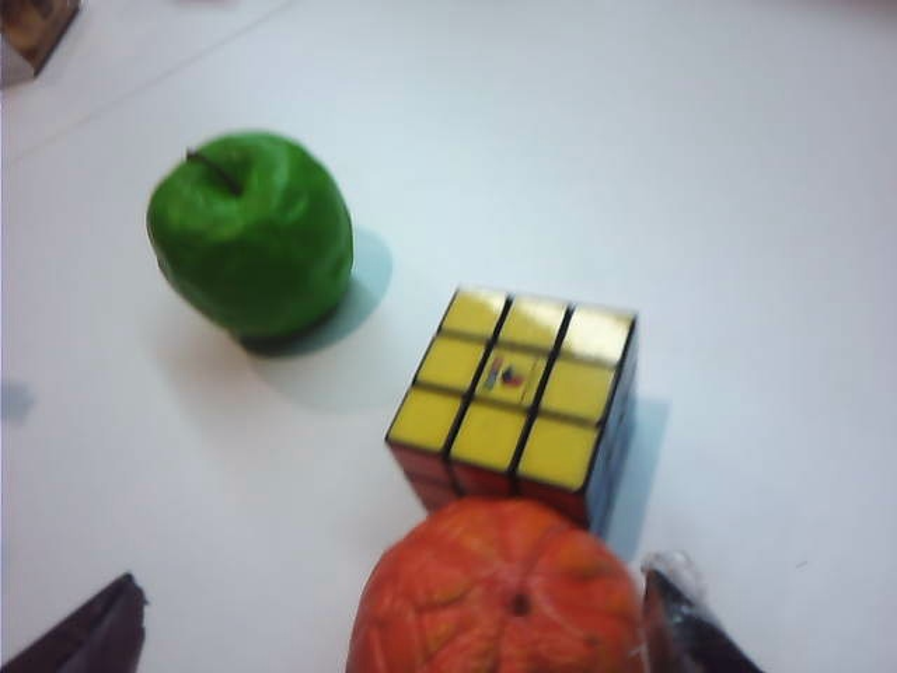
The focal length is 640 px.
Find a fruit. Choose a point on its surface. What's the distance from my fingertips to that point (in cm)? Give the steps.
Where the fingertips would meet: pixel (397, 582), depth ≈ 9.6 cm
Fruit: pixel (496, 585), depth ≈ 13.5 cm
Forward = object depth − fingertip depth = 13.5 − 9.6 = 3.9 cm
Right of the fingertips ≈ 1.7 cm
Down from the fingertips ≈ 1.6 cm
Straight-line distance = √(forward² + right² + down²) = √(3.9² + 1.7² + 1.6²) = 4.5 cm
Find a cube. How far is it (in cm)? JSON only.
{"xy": [515, 407], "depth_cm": 17.3}
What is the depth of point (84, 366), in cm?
30.7
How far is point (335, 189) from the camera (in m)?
0.26
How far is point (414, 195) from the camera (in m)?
0.33
